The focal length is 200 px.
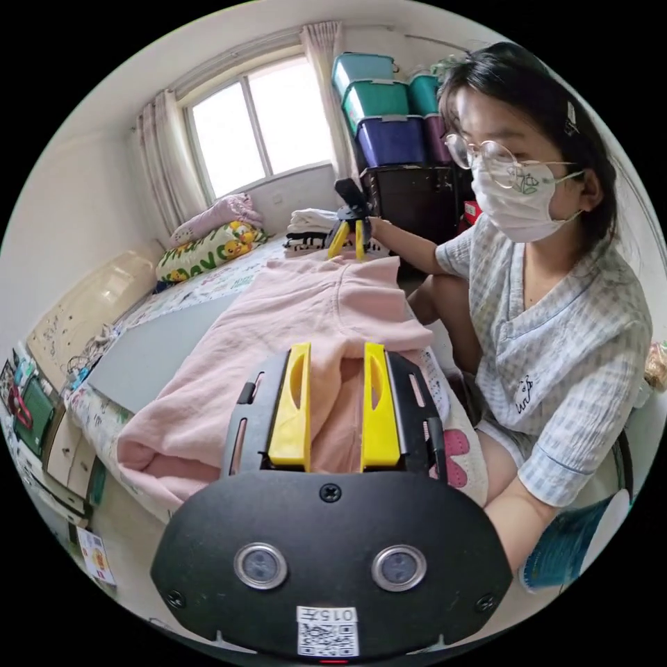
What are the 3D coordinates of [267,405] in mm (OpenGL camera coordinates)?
(-30, -28, -79)

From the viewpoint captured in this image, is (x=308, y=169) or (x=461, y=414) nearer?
(x=461, y=414)

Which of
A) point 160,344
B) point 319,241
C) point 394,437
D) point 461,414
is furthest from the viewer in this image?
point 319,241

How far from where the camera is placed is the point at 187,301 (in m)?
0.79

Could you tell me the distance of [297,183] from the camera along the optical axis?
1562 mm

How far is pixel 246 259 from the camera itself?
3.818 ft

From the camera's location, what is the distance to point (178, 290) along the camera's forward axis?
1.16 meters

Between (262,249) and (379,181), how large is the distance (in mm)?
956

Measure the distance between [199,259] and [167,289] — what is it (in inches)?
20.90

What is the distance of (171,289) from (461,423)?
209.3 cm

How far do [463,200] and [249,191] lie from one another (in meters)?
1.99

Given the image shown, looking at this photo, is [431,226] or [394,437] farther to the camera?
[431,226]

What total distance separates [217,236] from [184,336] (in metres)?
1.33

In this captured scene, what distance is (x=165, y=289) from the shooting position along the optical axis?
4.957 ft

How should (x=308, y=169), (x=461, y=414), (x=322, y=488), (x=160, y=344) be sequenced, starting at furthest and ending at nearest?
(x=308, y=169), (x=160, y=344), (x=461, y=414), (x=322, y=488)

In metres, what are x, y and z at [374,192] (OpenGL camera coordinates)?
(0.266, 1.011, -1.098)

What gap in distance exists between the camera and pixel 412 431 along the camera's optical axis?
6.9cm

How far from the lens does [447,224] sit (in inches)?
44.59

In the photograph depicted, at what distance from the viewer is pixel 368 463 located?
6.1 cm

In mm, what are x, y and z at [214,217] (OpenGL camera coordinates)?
(-1064, 1085, -1317)

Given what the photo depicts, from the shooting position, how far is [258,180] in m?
1.61

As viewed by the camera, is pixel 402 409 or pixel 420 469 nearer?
pixel 420 469

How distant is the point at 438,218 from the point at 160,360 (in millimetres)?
1678
